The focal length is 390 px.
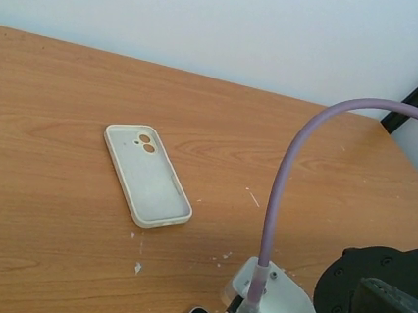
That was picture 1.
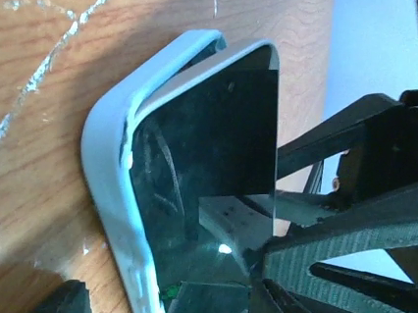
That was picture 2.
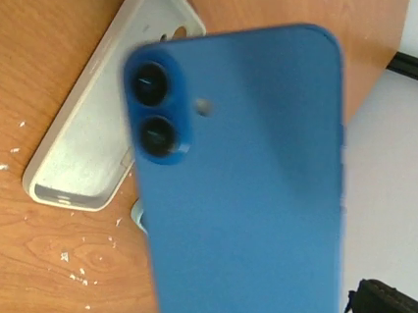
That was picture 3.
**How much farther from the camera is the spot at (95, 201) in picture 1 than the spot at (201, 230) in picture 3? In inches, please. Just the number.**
11.0

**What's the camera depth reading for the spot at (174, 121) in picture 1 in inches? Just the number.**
22.8

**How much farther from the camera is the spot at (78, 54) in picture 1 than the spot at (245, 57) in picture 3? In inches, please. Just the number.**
18.4

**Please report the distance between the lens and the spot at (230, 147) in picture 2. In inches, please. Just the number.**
4.5

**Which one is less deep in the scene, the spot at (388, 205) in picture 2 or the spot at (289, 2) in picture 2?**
spot at (388, 205) in picture 2

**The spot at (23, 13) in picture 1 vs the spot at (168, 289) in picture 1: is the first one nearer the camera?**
no

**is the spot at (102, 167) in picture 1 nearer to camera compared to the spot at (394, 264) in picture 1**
no

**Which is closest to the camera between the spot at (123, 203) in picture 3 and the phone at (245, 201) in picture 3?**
phone at (245, 201) in picture 3

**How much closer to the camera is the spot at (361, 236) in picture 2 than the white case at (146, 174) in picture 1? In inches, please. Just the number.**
14.1

